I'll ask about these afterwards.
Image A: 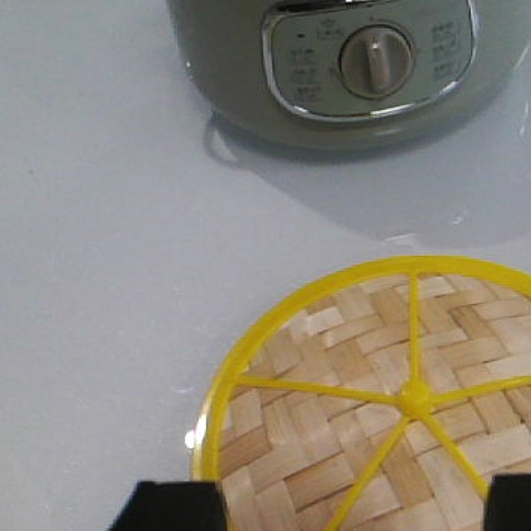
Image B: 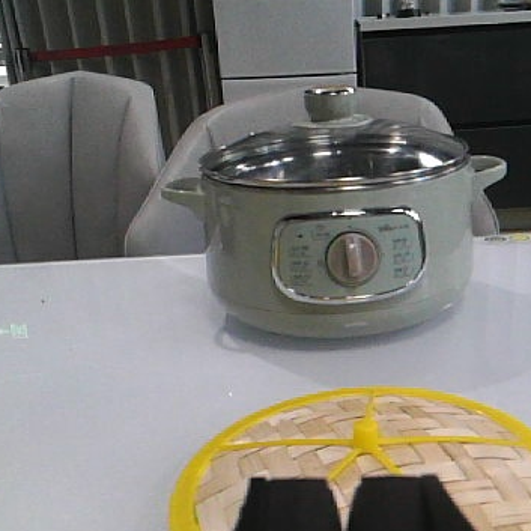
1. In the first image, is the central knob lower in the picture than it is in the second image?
no
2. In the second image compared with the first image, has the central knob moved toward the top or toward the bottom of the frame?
toward the bottom
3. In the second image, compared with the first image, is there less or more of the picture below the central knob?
less
